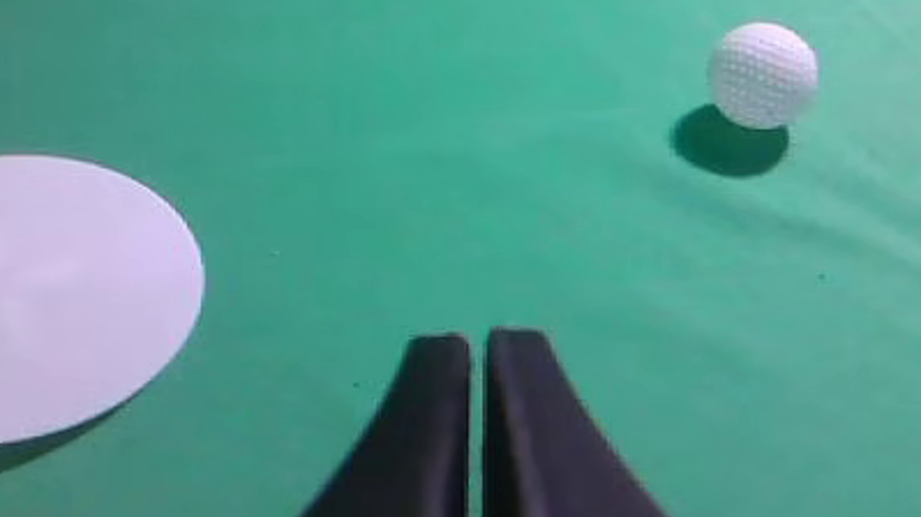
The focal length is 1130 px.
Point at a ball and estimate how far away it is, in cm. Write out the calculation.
Location: (765, 65)
Opposite edges: (712, 76), (818, 76)
Size in pixels = 818 − 712 = 106 px
Physical size ≈ 3.6 cm
Depth = focal length × physical size / size in pixels = 1130 × 3.6 / 106 = 38.4 cm
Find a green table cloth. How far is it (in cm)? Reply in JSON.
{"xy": [395, 21], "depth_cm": 46.1}
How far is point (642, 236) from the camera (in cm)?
36.9
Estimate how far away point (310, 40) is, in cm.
44.9
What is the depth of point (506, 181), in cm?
38.8
